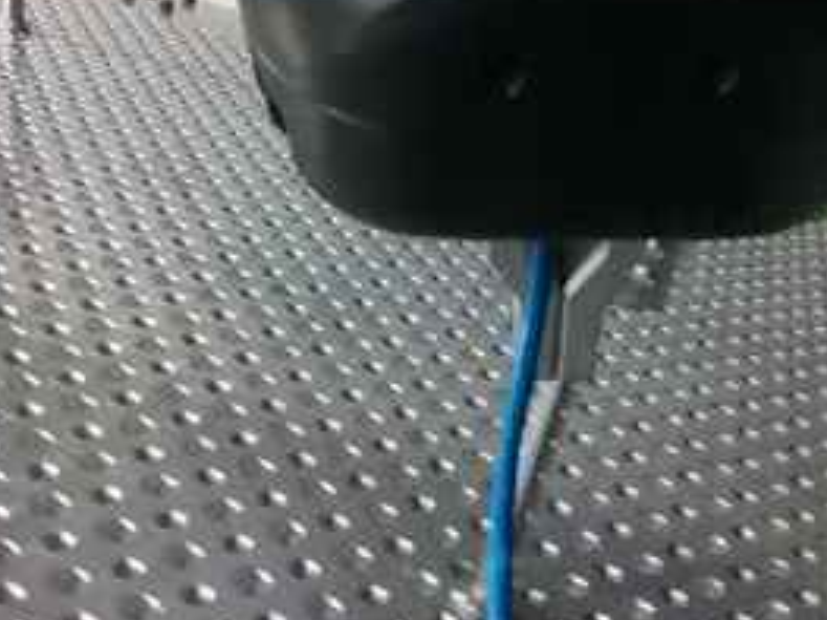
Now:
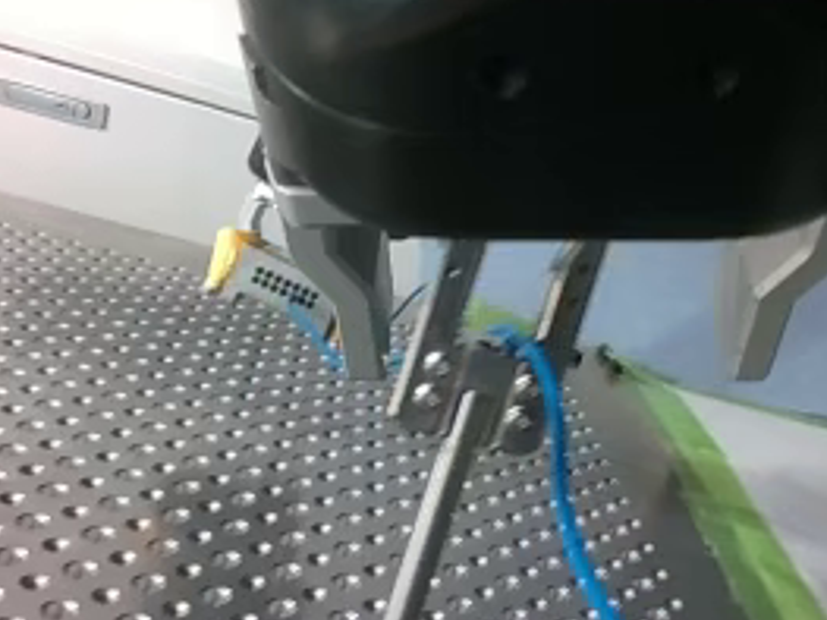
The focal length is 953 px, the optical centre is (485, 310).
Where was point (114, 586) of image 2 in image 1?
[363, 387]
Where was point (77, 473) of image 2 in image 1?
[355, 294]
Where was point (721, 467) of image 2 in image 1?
out of view
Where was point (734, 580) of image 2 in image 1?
out of view
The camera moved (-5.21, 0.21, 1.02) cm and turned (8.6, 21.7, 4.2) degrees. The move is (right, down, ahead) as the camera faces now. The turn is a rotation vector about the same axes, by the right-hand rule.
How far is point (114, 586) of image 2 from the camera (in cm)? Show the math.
In image 1: (363, 387)
Lens distortion: small
Corrected for the turn = (363, 387) rotated by (-8.6, -21.7, -4.2) degrees = (-40, 581)
Disparity in x = -40 − 114 = -154 px
Pixels from centre = -40 − 485 = -525 px
Depth = (focal length × move right − pixels from centre × move ahead) / disparity = (953 × (-5.21) − (-525) × 1.02) / (-154) = (-4965.13 − (-535.5)) / (-154) = -4429.63 / (-154) = 28.8 cm
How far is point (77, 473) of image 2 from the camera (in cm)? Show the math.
In image 1: (355, 294)
Lens distortion: small
Corrected for the turn = (355, 294) rotated by (-8.6, -21.7, -4.2) degrees = (-53, 473)
Disparity in x = -53 − 77 = -130 px
Pixels from centre = -53 − 485 = -538 px
Depth = (focal length × move right − pixels from centre × move ahead) / disparity = (953 × (-5.21) − (-538) × 1.02) / (-130) = (-4965.13 − (-548.76)) / (-130) = -4416.37 / (-130) = 34.0 cm
